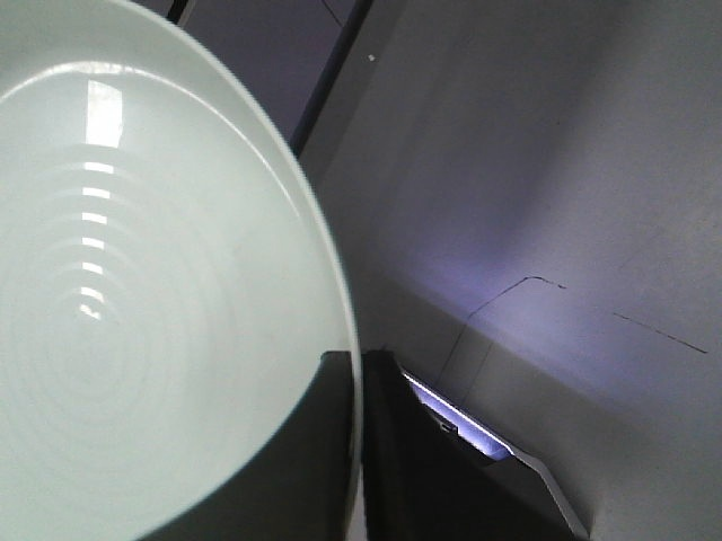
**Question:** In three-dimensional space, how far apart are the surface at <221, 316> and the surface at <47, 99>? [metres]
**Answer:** Around 0.080 metres, point to point.

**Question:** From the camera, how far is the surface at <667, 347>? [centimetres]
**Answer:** It's roughly 96.4 centimetres from the lens.

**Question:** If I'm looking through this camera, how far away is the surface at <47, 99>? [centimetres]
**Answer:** The camera is 15.7 centimetres from the surface at <47, 99>.

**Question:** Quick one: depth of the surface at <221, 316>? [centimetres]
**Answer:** Looks like 14.2 centimetres.

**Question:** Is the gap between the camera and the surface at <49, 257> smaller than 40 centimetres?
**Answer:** Yes.

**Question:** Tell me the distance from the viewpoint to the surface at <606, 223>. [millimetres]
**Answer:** Approximately 1039 millimetres.

